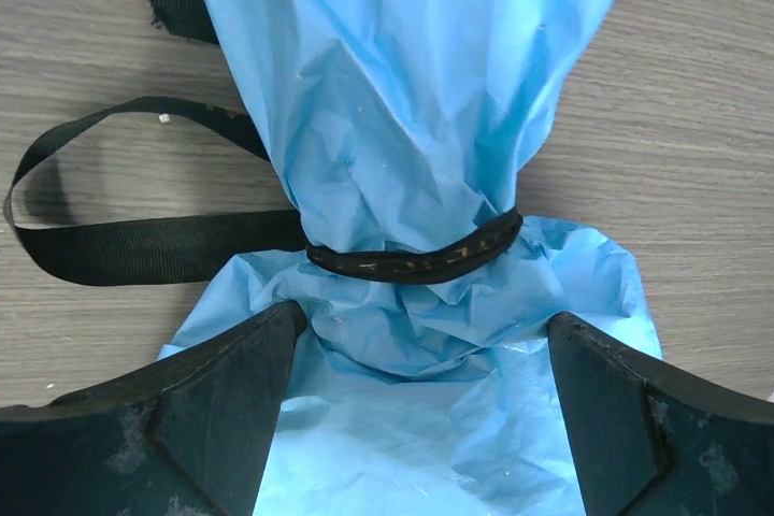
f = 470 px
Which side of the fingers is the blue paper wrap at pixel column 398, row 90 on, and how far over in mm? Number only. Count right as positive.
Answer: -5
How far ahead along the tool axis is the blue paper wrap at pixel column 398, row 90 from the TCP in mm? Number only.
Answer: 24
